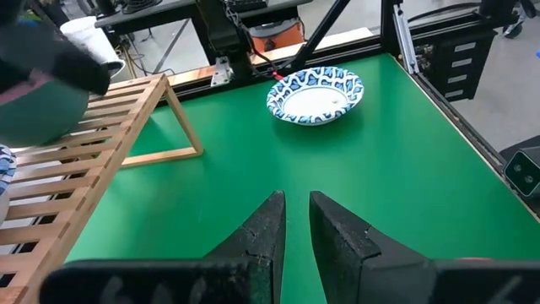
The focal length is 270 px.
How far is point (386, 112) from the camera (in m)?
0.49
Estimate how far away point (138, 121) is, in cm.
35.0
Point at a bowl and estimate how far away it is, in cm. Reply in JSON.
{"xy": [314, 96], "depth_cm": 57.3}
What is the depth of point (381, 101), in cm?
52.3
